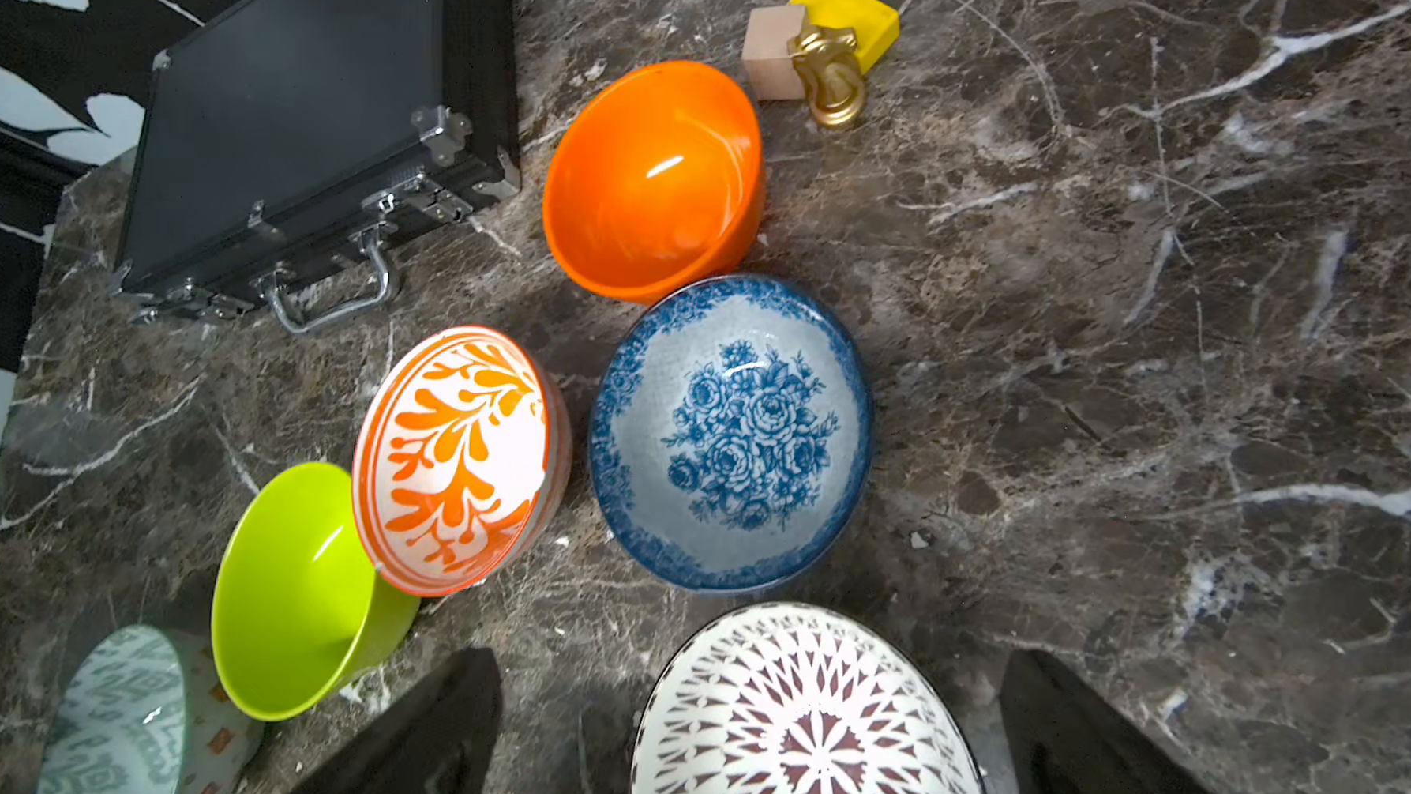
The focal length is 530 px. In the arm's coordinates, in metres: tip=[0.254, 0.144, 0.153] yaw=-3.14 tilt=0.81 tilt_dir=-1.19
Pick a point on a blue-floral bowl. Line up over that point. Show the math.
Blue-floral bowl: at (731, 411)
Spot straight below the gripper: (868, 589)
Gap right in the picture: about -0.059 m
Gap up in the picture: about 0.073 m
Picture right, in the arm's axes = (cos(yaw), sin(yaw)) = (cos(-3.14), sin(-3.14)) = (-1.000, -0.002)
Picture up, in the arm's axes = (-sin(yaw), cos(yaw)) = (0.002, -1.000)
Move = gap right * picture right + gap up * picture up = -0.059 * (-1.000, -0.002) + 0.073 * (0.002, -1.000) = (0.059, -0.073) m
New position = tip + move = (0.254, 0.144) + (0.059, -0.073) = (0.313, 0.071) m
Distance to move = sqrt(0.059^2 + (-0.073)^2) = 0.094 m
Already lined up (within 0.02 m)? 0.094 >= 0.02, so no
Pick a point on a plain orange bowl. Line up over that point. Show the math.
Plain orange bowl: at (658, 174)
Spot straight below the gripper: (868, 589)
Gap right in the picture: about -0.095 m
Gap up in the picture: about 0.191 m
Picture right, in the arm's axes = (cos(yaw), sin(yaw)) = (cos(-3.14), sin(-3.14)) = (-1.000, -0.002)
Picture up, in the arm's axes = (-sin(yaw), cos(yaw)) = (0.002, -1.000)
Move = gap right * picture right + gap up * picture up = -0.095 * (-1.000, -0.002) + 0.191 * (0.002, -1.000) = (0.095, -0.191) m
New position = tip + move = (0.254, 0.144) + (0.095, -0.191) = (0.349, -0.047) m
Distance to move = sqrt(0.095^2 + (-0.191)^2) = 0.213 m
Already lined up (within 0.02 m)? 0.213 >= 0.02, so no
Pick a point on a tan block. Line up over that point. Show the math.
Tan block: at (774, 26)
Spot straight below the gripper: (868, 589)
Gap right in the picture: about -0.030 m
Gap up in the picture: about 0.257 m
Picture right, in the arm's axes = (cos(yaw), sin(yaw)) = (cos(-3.14), sin(-3.14)) = (-1.000, -0.002)
Picture up, in the arm's axes = (-sin(yaw), cos(yaw)) = (0.002, -1.000)
Move = gap right * picture right + gap up * picture up = -0.030 * (-1.000, -0.002) + 0.257 * (0.002, -1.000) = (0.031, -0.257) m
New position = tip + move = (0.254, 0.144) + (0.031, -0.257) = (0.285, -0.113) m
Distance to move = sqrt(0.031^2 + (-0.257)^2) = 0.259 m
Already lined up (within 0.02 m)? 0.259 >= 0.02, so no
